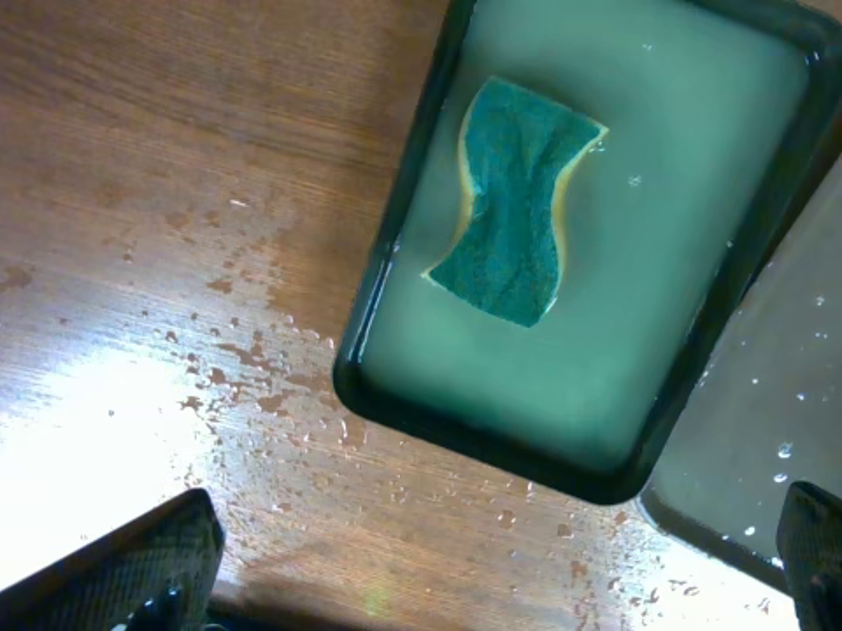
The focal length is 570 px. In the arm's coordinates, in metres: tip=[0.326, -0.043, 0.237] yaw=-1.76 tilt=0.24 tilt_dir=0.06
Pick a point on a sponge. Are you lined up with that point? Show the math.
Sponge: at (527, 139)
Going straight down, the gripper lands at: (526, 292)
Offset right in the picture ≈ -0.002 m
Offset up in the picture ≈ 0.079 m
Picture right, in the arm's axes = (cos(yaw), sin(yaw)) = (cos(-1.76), sin(-1.76)) = (-0.188, -0.982)
Picture up, in the arm's axes = (-sin(yaw), cos(yaw)) = (0.982, -0.188)
Move = offset right × picture right + offset up × picture up = -0.002 × (-0.188, -0.982) + 0.079 × (0.982, -0.188) = (0.078, -0.013) m
Target = tip + move = (0.326, -0.043) + (0.078, -0.013) = (0.404, -0.056) m
Distance to move = √(0.078² + (-0.013)²) = 0.079 m
Lined up (within 0.02 m)? 0.079 ≥ 0.02, so no
